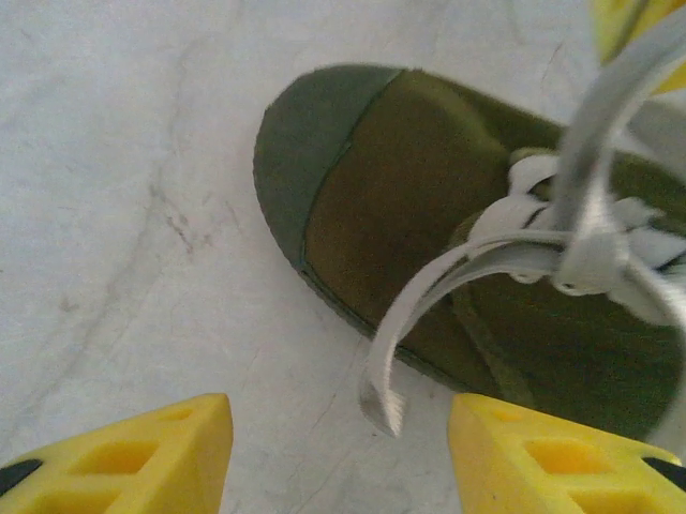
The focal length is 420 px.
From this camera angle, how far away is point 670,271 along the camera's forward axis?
0.08 meters

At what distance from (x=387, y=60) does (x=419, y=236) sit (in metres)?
0.12

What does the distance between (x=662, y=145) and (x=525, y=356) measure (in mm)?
62

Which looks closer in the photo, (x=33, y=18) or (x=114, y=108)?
(x=114, y=108)

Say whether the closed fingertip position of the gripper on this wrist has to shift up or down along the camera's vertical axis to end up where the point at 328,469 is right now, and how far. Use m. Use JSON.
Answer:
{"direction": "down", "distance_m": 0.040}

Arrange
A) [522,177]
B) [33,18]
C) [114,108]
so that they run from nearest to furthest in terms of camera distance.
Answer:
[522,177] → [114,108] → [33,18]

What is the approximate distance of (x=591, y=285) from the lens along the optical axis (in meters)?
0.09

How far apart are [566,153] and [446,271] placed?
36mm

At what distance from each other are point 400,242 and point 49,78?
0.729ft

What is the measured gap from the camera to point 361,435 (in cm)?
15.1

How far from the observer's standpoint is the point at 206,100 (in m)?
0.21

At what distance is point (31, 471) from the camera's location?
2.42 inches

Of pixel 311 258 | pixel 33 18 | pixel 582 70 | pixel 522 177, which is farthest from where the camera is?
pixel 33 18

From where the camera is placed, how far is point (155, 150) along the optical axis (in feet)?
0.67

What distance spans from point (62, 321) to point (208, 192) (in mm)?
83

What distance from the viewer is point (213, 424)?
0.08 m

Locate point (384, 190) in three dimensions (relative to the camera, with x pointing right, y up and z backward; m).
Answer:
(0.015, 0.022, -0.136)

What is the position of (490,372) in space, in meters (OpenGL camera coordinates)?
(0.043, -0.032, -0.118)

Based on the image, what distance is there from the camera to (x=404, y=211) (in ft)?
0.43

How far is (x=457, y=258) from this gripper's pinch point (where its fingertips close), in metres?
0.04

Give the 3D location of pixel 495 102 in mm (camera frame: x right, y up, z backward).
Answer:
(56, 56, -149)

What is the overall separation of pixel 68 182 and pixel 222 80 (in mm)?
91

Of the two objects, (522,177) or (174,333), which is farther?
(174,333)

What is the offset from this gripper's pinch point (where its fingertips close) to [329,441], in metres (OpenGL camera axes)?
(-0.003, -0.031, -0.059)

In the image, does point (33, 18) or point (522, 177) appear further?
point (33, 18)

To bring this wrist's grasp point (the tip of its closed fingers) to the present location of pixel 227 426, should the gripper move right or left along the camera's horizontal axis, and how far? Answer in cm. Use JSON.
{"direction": "left", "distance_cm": 2.5}

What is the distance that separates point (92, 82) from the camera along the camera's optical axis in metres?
0.22
